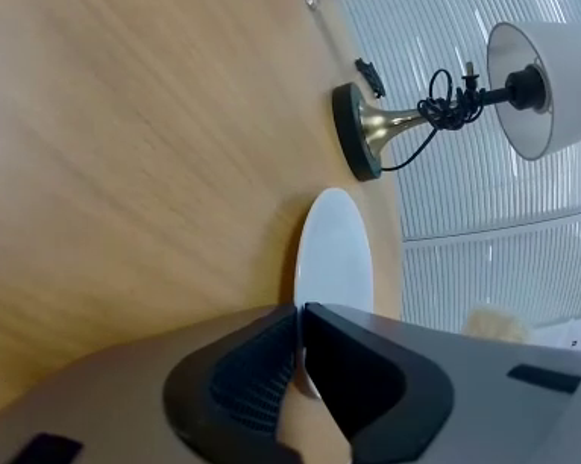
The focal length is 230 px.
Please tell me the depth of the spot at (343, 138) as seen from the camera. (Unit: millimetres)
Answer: I'd estimate 227 mm.
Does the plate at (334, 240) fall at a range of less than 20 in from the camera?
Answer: yes
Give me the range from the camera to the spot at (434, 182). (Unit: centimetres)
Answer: The spot at (434, 182) sits about 74.1 cm away.
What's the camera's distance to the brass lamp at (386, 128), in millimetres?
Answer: Estimated at 239 mm.
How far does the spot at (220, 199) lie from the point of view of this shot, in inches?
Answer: The camera is 3.6 in from the spot at (220, 199).
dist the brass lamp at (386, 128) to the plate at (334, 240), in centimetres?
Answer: Just about 16.5 cm.
